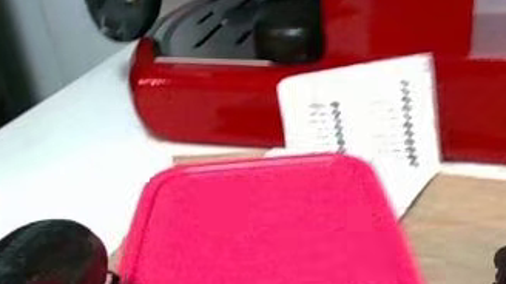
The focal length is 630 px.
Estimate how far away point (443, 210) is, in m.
0.25
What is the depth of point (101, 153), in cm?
34.2
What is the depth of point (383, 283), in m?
0.12
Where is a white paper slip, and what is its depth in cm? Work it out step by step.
Position in the image: (361, 119)
Edge pixels: (284, 147), (439, 134)
Size in pixels = sqrt((439 - 284)^2 + (147 - 134)^2) = 156 px
Actual size: about 7.3 cm
Depth = focal length * actual size / size in pixels = 630 * 7.3 / 156 = 29.5 cm
